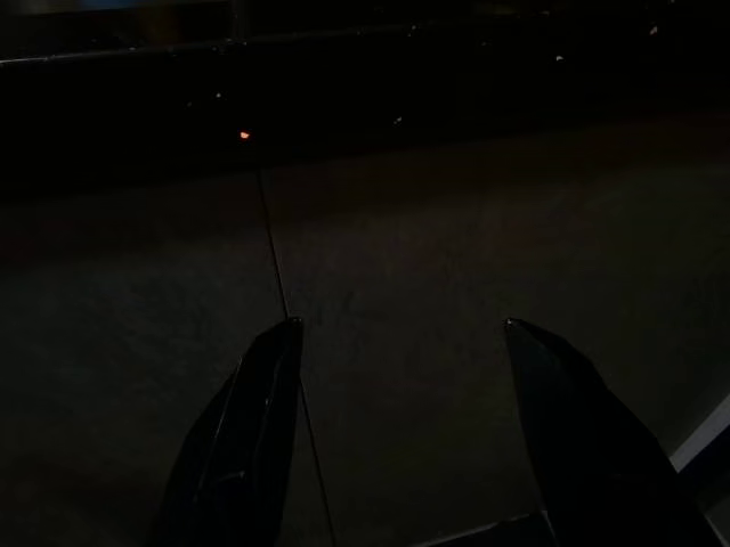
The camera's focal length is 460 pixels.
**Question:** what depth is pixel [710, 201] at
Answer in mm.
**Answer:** about 357mm

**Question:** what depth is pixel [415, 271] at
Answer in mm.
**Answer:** about 332mm

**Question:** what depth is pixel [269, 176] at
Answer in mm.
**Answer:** about 253mm

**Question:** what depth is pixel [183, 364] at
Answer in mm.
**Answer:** about 338mm

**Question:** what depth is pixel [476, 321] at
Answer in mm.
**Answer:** about 386mm

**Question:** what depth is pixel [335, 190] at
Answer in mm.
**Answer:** about 270mm

